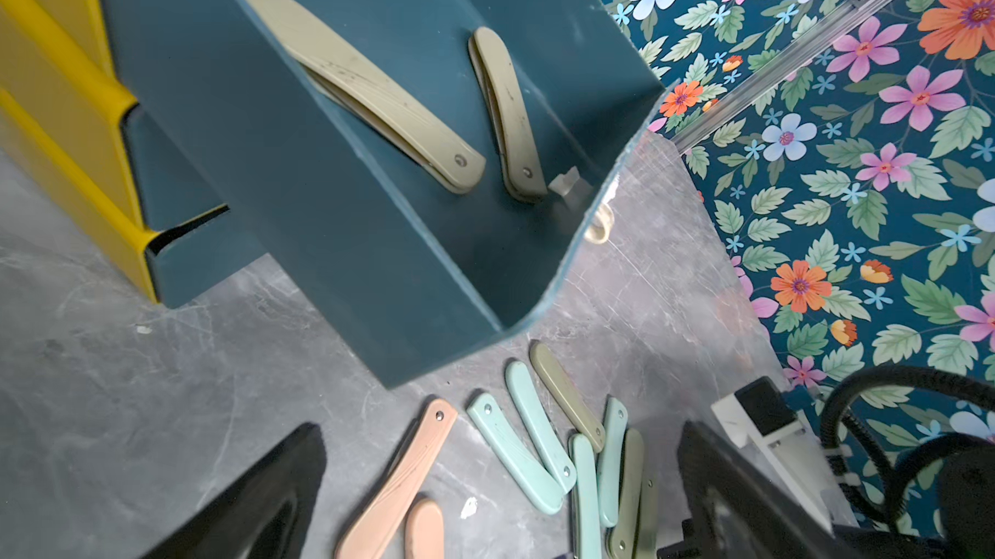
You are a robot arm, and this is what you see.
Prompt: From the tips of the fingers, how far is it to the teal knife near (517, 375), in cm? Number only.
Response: 21.8

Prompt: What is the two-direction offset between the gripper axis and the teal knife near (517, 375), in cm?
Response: 0.7 to the right; 14.8 down

